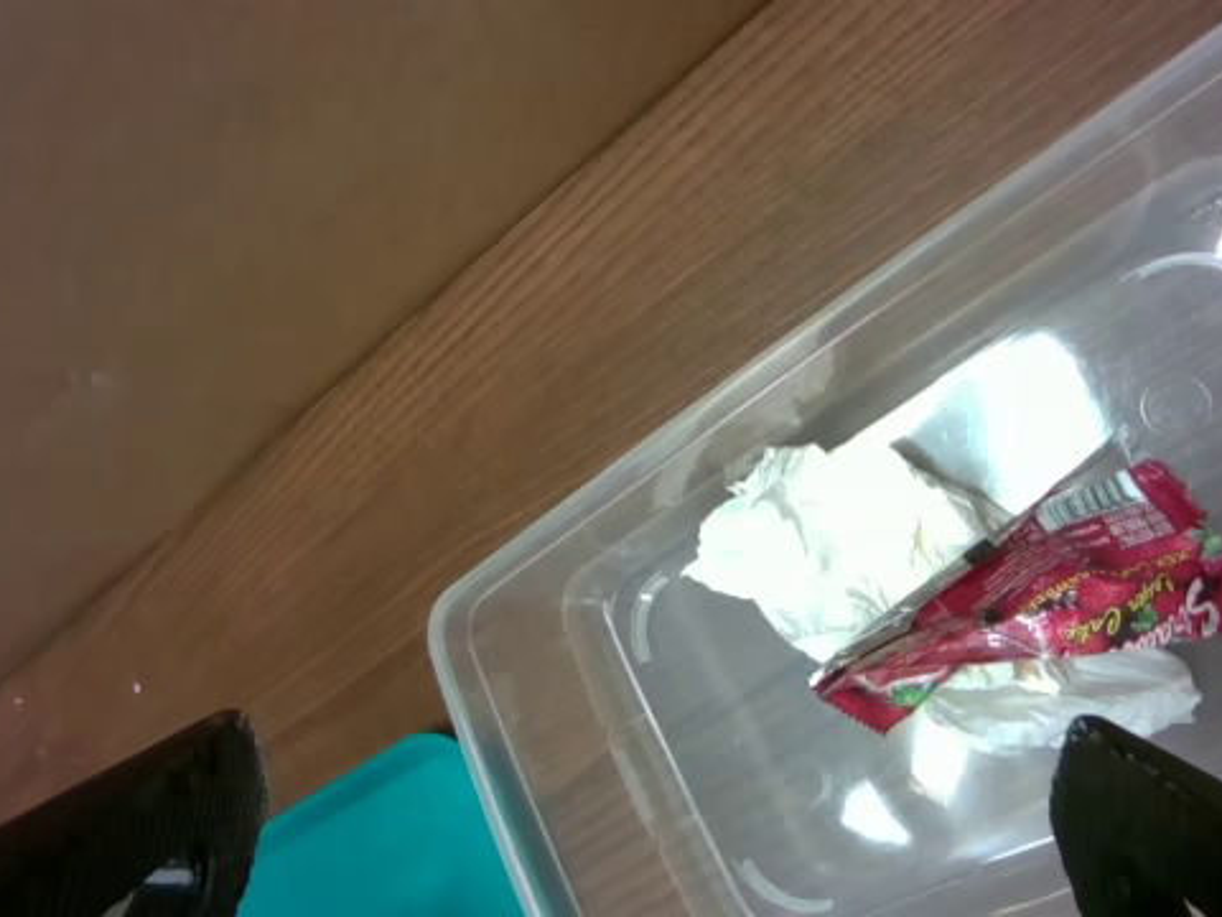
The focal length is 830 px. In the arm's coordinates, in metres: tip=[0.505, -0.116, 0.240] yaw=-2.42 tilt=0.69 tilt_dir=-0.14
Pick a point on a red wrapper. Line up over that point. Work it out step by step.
Red wrapper: at (1111, 574)
Going straight down, the gripper lands at: (936, 606)
Gap right in the image: about 0.050 m
Gap up in the image: about 0.011 m
Image right, in the arm's axes = (cos(yaw), sin(yaw)) = (cos(-2.42), sin(-2.42)) = (-0.751, -0.661)
Image up, in the arm's axes = (-sin(yaw), cos(yaw)) = (0.661, -0.751)
Move = gap right * image right + gap up * image up = 0.050 * (-0.751, -0.661) + 0.011 * (0.661, -0.751) = (-0.030, -0.041) m
Goal = tip + move = (0.505, -0.116) + (-0.030, -0.041) = (0.475, -0.157) m
Distance to move = sqrt((-0.030)^2 + (-0.041)^2) = 0.051 m
Lined up before the move (within 0.02 m)? 0.051 >= 0.02, so no
